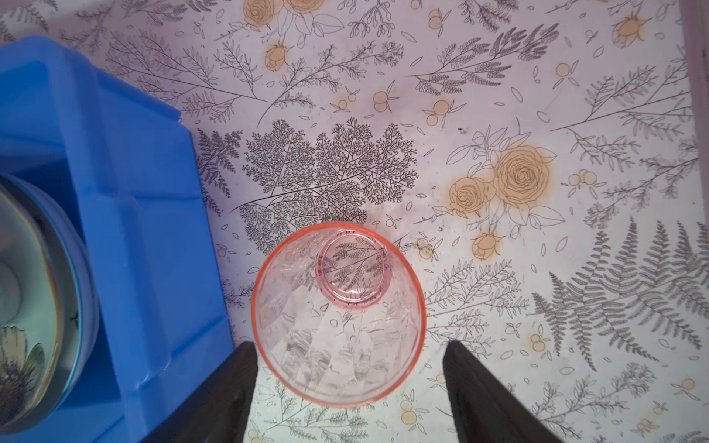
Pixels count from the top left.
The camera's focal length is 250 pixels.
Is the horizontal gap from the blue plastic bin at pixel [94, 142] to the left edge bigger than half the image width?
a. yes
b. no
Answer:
b.
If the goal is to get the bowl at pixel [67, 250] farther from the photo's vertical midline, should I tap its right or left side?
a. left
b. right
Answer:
b.
